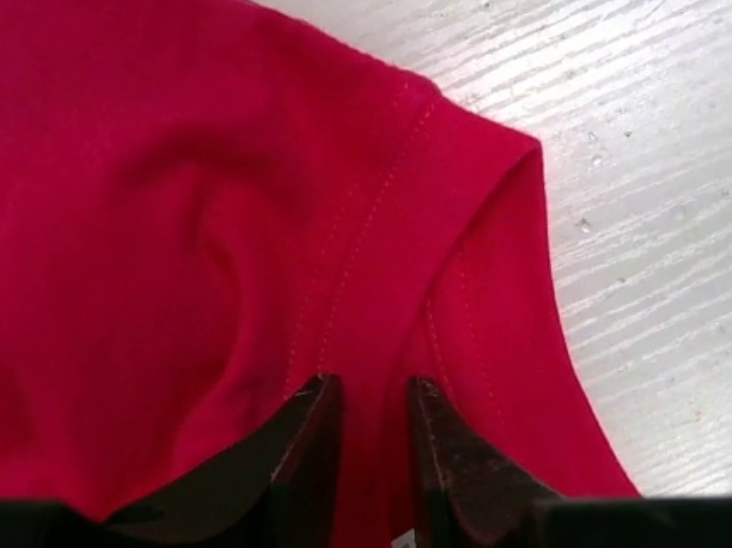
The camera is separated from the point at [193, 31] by 0.132 meters.
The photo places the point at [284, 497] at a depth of 0.084 meters.
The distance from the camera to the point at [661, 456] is 0.144 meters.
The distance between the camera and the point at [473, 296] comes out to 0.144 meters.
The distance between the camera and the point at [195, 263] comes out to 0.135 meters.
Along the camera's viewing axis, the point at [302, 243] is 0.141 meters out.
